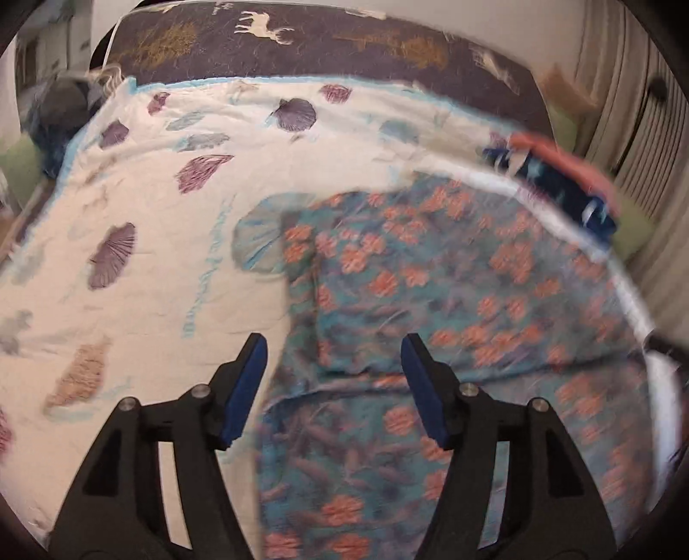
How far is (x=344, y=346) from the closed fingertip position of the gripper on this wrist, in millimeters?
22

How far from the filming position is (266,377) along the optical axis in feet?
0.496

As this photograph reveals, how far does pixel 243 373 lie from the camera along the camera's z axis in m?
0.088

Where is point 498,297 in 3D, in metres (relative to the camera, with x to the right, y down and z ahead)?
(0.134, 0.021, 0.185)

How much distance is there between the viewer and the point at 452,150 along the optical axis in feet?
1.941

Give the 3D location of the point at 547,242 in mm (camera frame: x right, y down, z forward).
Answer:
(277, -39, 259)

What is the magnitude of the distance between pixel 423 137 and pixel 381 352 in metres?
0.620

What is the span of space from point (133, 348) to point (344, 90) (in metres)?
0.721

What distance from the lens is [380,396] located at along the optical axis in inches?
5.18

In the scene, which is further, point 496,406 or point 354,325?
point 354,325

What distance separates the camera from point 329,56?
65.3 centimetres

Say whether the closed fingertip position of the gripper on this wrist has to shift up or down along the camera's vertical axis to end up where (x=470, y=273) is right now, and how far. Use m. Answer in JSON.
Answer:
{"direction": "up", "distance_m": 0.034}

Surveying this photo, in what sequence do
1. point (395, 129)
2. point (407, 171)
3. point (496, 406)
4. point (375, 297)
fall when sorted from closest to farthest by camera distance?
point (496, 406)
point (375, 297)
point (407, 171)
point (395, 129)

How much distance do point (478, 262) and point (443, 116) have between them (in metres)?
0.639

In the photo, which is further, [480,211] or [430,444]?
[480,211]

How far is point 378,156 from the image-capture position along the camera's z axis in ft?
1.164

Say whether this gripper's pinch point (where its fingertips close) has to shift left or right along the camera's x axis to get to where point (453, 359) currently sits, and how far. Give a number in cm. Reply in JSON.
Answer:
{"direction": "right", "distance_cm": 7.5}

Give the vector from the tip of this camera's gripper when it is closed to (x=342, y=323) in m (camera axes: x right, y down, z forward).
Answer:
(0.006, -0.004, 0.029)

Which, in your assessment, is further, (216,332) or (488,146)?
(488,146)

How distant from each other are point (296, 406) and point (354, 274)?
9.7 centimetres

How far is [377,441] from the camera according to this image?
11.5 cm

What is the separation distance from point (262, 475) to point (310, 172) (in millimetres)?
309

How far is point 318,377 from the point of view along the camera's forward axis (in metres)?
0.138

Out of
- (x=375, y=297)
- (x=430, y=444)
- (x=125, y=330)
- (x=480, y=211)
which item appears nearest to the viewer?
(x=430, y=444)

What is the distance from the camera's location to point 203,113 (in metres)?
0.533

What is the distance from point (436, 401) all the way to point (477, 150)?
77.2cm

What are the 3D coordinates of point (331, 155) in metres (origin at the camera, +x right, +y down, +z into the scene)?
(-0.002, -0.166, 0.350)
